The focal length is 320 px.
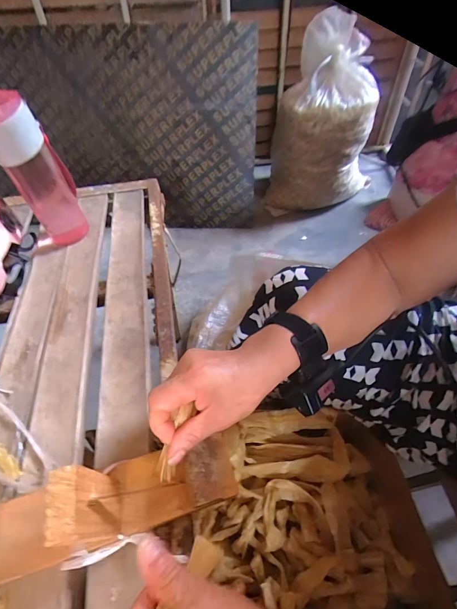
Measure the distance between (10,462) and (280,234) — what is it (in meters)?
1.169

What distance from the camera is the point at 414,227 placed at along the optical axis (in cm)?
34.2

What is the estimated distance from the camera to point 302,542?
1.411 feet

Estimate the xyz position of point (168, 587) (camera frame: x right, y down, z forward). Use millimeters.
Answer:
(-39, 186, 209)

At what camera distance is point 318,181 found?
52.98 inches

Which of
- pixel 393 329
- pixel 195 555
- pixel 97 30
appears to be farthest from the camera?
pixel 97 30

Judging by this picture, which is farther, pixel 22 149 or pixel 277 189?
pixel 277 189

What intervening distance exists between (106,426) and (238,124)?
3.841 feet

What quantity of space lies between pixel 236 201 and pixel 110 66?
61.1cm

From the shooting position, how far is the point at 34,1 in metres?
1.019

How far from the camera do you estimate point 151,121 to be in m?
1.167

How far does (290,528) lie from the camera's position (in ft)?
1.491

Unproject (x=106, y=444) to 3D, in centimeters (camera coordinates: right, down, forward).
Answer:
(-13.1, 15.1, 34.2)

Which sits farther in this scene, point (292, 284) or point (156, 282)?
point (156, 282)

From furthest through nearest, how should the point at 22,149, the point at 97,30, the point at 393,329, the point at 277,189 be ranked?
the point at 277,189
the point at 97,30
the point at 22,149
the point at 393,329

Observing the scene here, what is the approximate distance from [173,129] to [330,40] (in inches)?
28.51

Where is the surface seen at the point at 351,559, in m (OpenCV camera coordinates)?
(0.160, 0.331, 0.413)

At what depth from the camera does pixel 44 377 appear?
0.393 metres

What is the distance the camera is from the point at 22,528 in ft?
0.904

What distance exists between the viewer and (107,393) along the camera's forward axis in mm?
381

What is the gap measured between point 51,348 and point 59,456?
14.5 cm

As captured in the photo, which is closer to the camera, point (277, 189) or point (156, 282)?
point (156, 282)

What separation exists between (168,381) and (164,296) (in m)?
0.233
